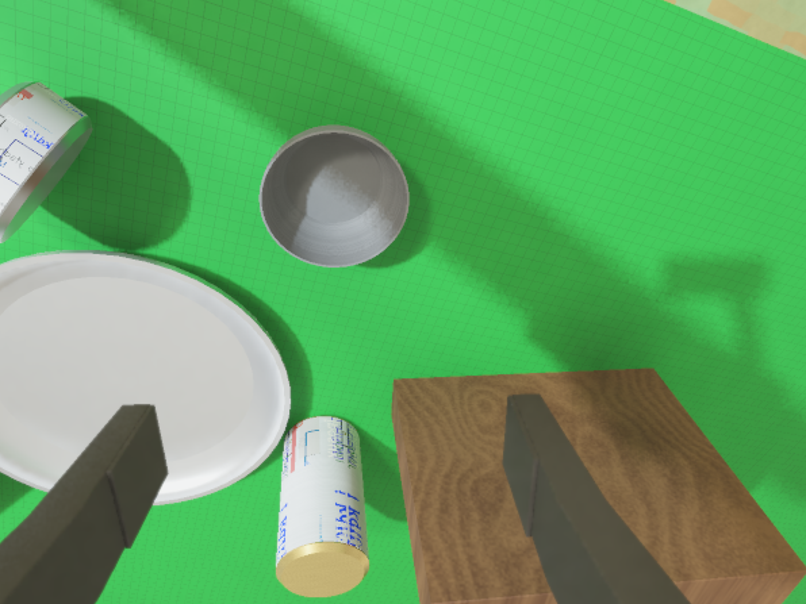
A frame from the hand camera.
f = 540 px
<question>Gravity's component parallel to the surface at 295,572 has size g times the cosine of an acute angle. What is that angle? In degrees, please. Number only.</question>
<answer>90</answer>
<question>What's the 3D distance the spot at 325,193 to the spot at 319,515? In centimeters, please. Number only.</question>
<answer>22.5</answer>
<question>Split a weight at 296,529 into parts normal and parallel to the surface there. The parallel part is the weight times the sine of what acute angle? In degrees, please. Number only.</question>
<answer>90</answer>
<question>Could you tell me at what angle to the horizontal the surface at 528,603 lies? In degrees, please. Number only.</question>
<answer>1</answer>
